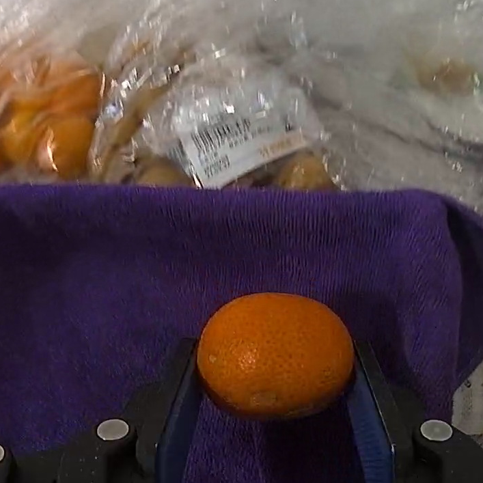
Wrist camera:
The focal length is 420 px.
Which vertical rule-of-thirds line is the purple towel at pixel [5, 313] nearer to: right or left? Left.
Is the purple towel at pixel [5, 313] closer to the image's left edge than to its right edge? Yes.
